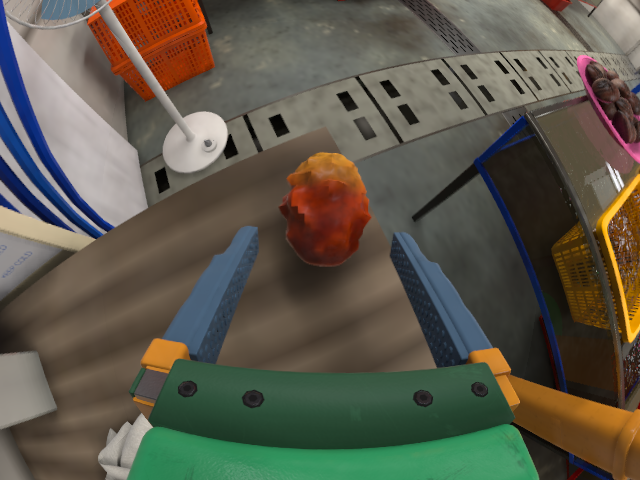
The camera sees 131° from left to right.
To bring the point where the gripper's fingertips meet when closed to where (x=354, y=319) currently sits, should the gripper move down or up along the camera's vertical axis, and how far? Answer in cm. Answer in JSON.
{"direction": "down", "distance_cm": 6.5}

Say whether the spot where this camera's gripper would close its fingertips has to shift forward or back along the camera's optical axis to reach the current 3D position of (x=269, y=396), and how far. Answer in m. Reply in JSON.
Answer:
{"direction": "back", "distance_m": 0.116}

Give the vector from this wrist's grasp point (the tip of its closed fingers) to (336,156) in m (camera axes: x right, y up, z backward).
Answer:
(0.009, 0.062, -0.031)

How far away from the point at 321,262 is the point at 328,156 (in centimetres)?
7.7

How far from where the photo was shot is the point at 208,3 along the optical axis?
54.11 inches

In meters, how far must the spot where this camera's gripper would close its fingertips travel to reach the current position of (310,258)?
0.03

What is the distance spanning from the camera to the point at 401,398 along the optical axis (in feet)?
0.17

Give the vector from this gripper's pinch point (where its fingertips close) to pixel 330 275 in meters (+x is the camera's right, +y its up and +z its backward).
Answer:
(0.005, -0.029, -0.065)

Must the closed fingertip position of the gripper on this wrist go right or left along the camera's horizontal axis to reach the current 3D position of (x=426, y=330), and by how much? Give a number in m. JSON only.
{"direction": "right", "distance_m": 0.040}

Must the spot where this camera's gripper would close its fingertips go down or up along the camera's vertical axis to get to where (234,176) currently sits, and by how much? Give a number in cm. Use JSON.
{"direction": "up", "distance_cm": 6.0}

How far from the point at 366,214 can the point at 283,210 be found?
61 millimetres

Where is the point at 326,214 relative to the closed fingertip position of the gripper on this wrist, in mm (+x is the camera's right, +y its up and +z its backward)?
(1, 18, -16)

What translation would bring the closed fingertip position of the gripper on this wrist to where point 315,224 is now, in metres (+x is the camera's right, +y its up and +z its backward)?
(-0.006, 0.011, -0.016)

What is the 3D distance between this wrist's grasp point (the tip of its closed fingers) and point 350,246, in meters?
0.03

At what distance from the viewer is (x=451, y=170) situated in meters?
1.13

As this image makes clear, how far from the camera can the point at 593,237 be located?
336mm

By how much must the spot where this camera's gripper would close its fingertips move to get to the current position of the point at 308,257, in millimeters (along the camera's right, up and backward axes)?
(-11, -11, -26)

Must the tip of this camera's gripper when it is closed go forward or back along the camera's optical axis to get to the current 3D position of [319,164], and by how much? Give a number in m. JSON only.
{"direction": "forward", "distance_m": 0.028}

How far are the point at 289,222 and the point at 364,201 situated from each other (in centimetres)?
5.8

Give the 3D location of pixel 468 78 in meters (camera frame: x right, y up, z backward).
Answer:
(0.847, 0.921, -1.257)
